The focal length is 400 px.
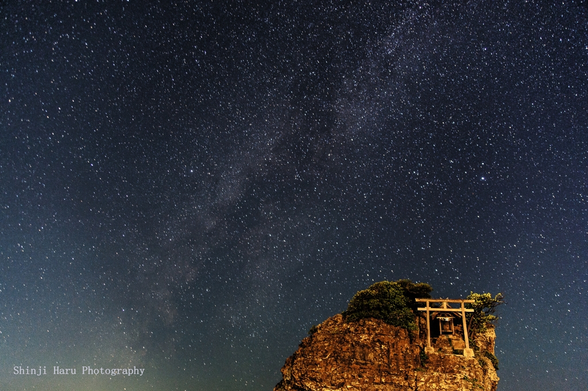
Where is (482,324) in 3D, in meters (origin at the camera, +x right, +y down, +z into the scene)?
(15.99, 10.90, 34.16)

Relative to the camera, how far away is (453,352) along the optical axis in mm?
31625

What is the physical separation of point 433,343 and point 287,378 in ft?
41.6

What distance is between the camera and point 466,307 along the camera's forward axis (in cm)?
3438

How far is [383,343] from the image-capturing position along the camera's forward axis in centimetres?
3259

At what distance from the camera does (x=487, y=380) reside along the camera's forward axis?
102 ft

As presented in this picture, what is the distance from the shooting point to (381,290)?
3603cm

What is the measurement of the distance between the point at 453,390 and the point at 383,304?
8.19 meters

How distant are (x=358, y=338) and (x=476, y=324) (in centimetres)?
1022

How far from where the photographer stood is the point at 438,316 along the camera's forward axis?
110 ft

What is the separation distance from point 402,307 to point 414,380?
5836 mm

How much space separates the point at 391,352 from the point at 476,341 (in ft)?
24.4

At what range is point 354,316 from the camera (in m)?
35.2

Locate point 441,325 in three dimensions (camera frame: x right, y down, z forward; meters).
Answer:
(12.33, 10.87, 33.59)

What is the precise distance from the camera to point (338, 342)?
111 feet

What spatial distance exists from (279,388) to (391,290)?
13.1 m

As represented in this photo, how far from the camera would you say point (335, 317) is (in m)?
36.5

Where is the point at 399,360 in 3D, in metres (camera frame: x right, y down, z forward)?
(8.33, 12.96, 31.70)
